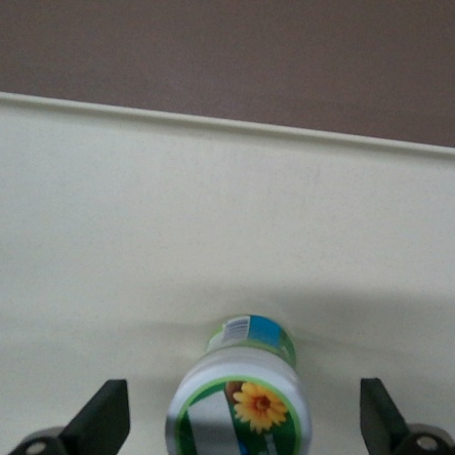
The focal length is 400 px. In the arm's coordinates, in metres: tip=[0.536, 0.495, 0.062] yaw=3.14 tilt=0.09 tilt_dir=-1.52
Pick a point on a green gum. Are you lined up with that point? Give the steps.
Green gum: at (240, 420)
Spot straight below the gripper: (246, 382)
Offset right in the picture ~ -0.002 m
Offset up in the picture ~ -0.010 m
Picture right, in the arm's axes = (cos(yaw), sin(yaw)) = (cos(3.14), sin(3.14)) = (-1.000, 0.002)
Picture up, in the arm's axes = (-sin(yaw), cos(yaw)) = (-0.002, -1.000)
Move = offset right * picture right + offset up * picture up = -0.002 * (-1.000, 0.002) + (-0.010) * (-0.002, -1.000) = (0.002, 0.010) m
Target = tip + move = (0.536, 0.495) + (0.002, 0.010) = (0.538, 0.505) m
Distance to move = sqrt(0.002**2 + 0.010**2) = 0.010 m
Lined up (within 0.02 m)? 0.010 < 0.02, so yes
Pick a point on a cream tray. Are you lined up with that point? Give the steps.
Cream tray: at (400, 256)
Spot straight below the gripper: (246, 382)
Offset right in the picture ~ 0.082 m
Offset up in the picture ~ 0.043 m
Picture right, in the arm's axes = (cos(yaw), sin(yaw)) = (cos(3.14), sin(3.14)) = (-1.000, 0.002)
Picture up, in the arm's axes = (-sin(yaw), cos(yaw)) = (-0.002, -1.000)
Move = offset right * picture right + offset up * picture up = 0.082 * (-1.000, 0.002) + 0.043 * (-0.002, -1.000) = (-0.082, -0.043) m
Target = tip + move = (0.536, 0.495) + (-0.082, -0.043) = (0.454, 0.452) m
Distance to move = sqrt((-0.082)**2 + (-0.043)**2) = 0.093 m
Lined up (within 0.02 m)? 0.093 >= 0.02, so no
